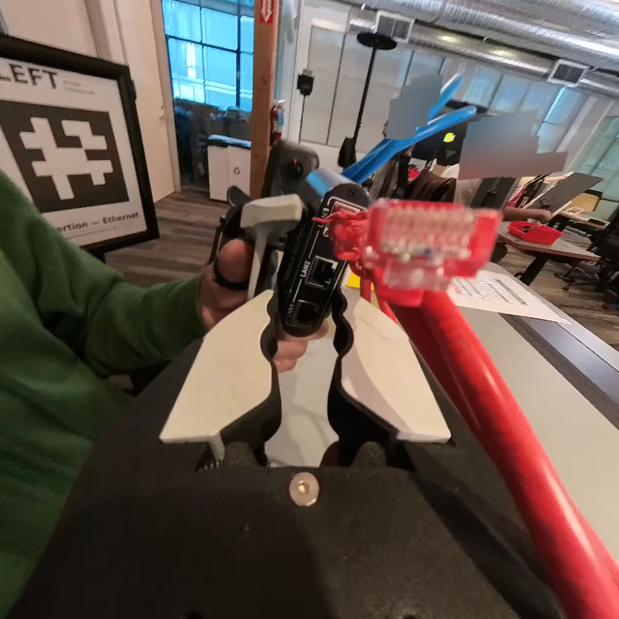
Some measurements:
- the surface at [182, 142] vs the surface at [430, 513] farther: The surface at [182, 142]
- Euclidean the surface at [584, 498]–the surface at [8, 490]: 48cm
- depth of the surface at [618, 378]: 42cm
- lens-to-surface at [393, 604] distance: 4cm
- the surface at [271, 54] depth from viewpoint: 218cm
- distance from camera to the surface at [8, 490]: 18cm
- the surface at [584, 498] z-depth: 25cm
